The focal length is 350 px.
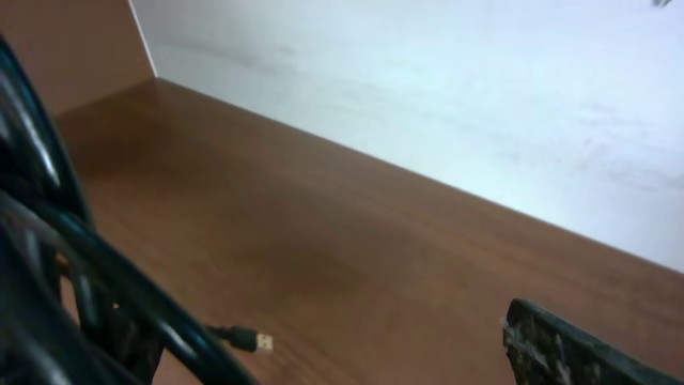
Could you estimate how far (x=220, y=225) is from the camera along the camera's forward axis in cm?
56.3

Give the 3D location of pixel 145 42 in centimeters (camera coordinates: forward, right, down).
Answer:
(94.2, -53.0, -40.7)

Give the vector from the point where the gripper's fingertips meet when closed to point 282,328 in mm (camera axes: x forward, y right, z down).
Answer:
(335, -70, 136)

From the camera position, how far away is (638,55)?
15.55 inches

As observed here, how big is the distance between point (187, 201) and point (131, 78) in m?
0.567

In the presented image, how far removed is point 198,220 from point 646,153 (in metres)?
0.646

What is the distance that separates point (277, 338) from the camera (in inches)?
16.53

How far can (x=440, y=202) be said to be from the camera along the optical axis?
0.606 metres

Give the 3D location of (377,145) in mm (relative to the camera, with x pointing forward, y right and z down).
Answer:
(686, 76, -89)

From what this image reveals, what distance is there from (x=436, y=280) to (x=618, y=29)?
37.1cm

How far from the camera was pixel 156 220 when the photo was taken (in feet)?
1.863

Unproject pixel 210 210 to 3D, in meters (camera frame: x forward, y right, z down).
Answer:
(0.589, -0.219, 0.032)

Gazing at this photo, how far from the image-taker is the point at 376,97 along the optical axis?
2.050 feet

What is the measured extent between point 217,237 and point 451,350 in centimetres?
36.9

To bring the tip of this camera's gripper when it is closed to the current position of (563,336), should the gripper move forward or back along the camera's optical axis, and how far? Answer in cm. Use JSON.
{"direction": "back", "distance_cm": 2.3}

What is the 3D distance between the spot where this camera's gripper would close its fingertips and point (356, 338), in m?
0.358

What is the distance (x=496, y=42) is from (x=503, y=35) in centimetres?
1.2

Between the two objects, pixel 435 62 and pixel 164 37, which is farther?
pixel 164 37

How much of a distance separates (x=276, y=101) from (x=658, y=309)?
741 mm

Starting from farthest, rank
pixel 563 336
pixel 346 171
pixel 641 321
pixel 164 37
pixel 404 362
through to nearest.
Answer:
pixel 164 37 → pixel 346 171 → pixel 641 321 → pixel 404 362 → pixel 563 336

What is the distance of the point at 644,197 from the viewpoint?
47.0 centimetres

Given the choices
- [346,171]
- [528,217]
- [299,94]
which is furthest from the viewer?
[299,94]

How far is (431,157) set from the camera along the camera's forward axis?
0.630m

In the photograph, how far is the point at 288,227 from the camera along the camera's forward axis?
1.836 feet

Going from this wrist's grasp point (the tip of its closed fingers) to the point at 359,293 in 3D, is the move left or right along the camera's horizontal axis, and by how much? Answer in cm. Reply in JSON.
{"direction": "right", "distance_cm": 2.8}

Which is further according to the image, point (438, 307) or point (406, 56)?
point (406, 56)

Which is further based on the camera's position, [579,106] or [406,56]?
[406,56]
